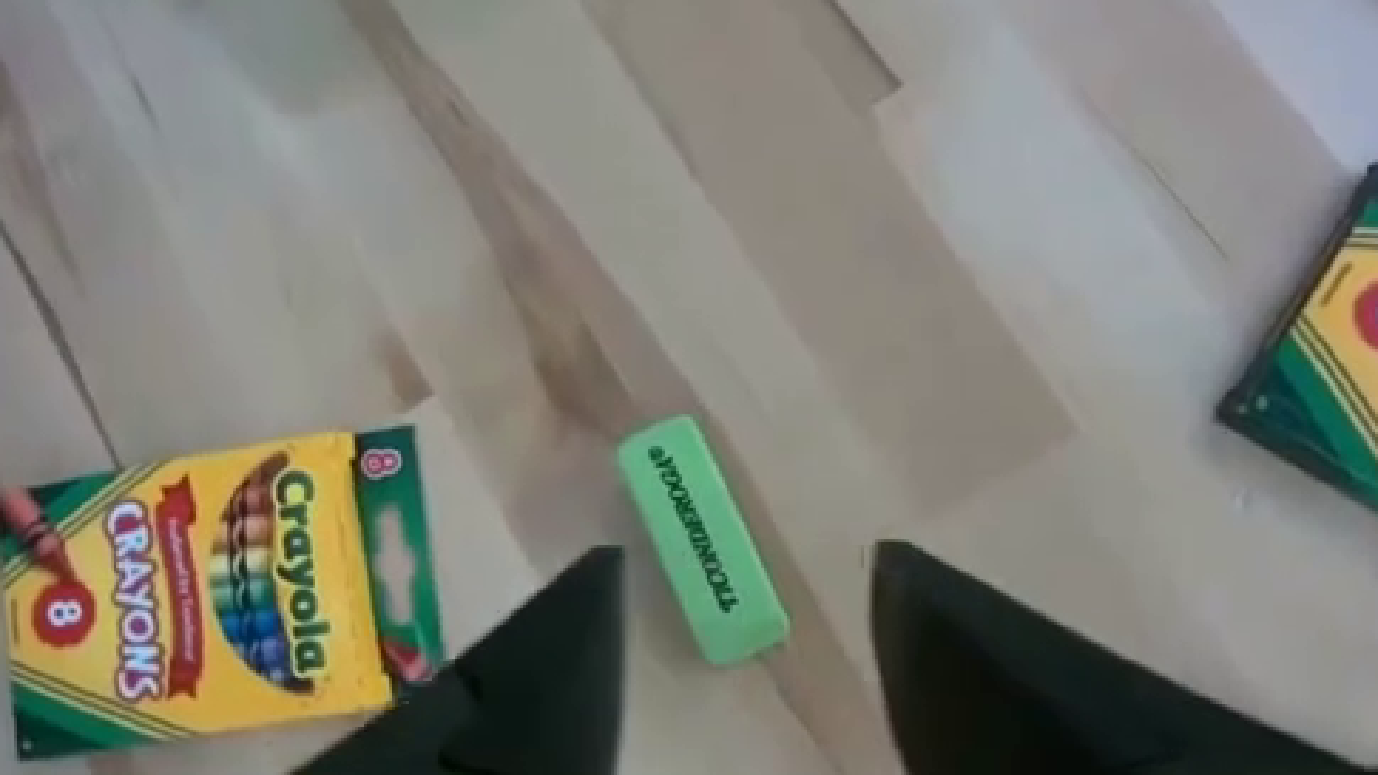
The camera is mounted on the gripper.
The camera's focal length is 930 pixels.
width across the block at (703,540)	2.2 centimeters
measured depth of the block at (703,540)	22.0 centimeters
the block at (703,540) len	6.1 centimeters
